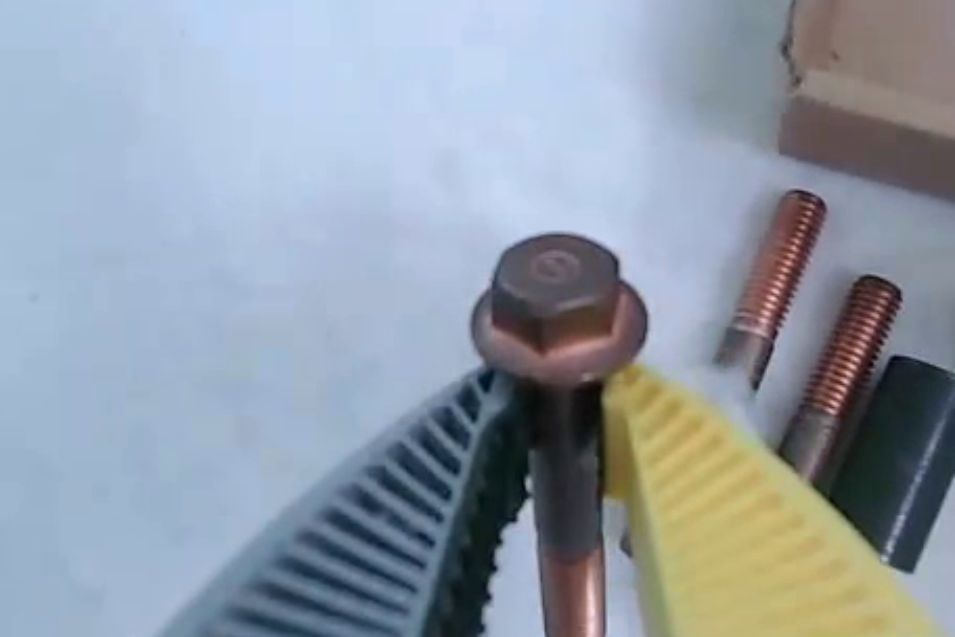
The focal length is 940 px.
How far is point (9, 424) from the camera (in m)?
0.193
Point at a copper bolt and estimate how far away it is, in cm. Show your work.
Location: (796, 218)
Edge pixels: (739, 364), (807, 193)
Size in the image = √((807 − 739)² + (364 − 193)²) = 184 px
Real size ≈ 3.5 cm
Distance from the camera = focal length × real size / size in the image = 940 × 3.5 / 184 = 17.9 cm
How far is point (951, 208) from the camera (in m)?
0.183
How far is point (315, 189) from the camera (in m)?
0.197
